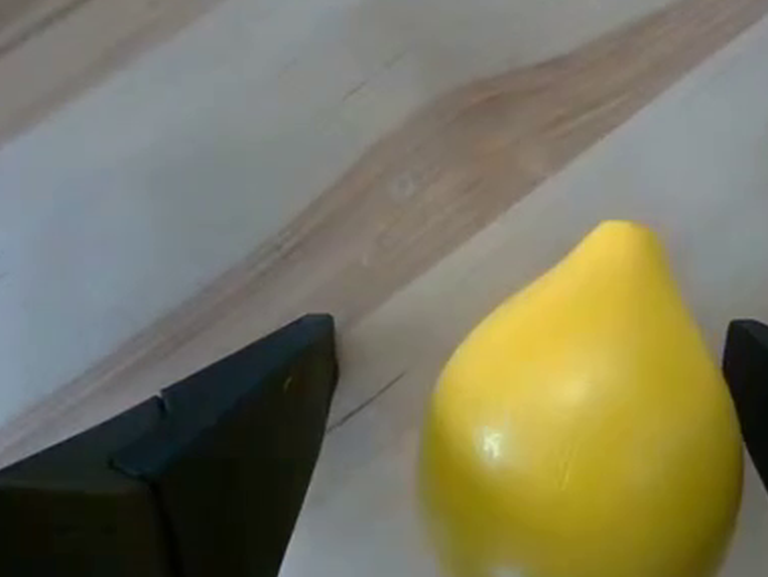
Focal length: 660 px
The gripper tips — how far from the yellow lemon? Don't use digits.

Thirty-two millimetres.

